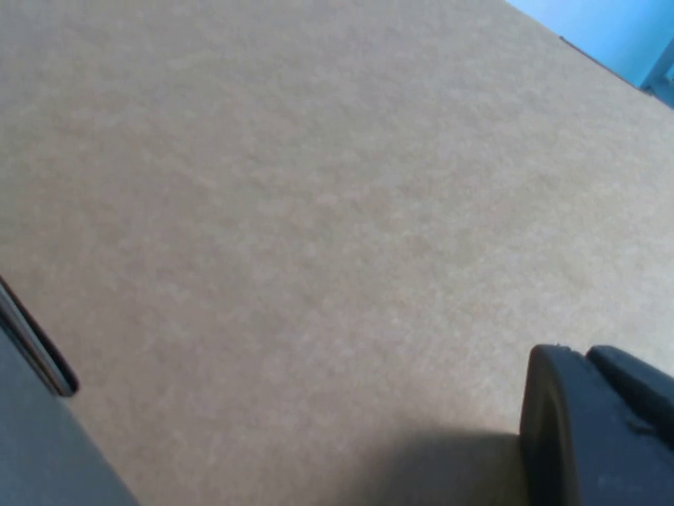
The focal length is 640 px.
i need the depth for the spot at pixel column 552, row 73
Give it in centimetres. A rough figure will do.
Close to 26 centimetres.
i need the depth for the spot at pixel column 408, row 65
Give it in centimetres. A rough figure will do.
It's about 22 centimetres away.
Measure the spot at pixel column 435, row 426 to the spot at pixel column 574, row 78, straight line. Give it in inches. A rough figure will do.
Close to 8 inches.
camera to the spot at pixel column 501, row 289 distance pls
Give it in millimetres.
Somewhere near 151 millimetres.
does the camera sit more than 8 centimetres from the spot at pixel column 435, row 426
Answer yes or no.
Yes
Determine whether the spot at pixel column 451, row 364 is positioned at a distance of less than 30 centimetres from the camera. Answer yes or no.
Yes
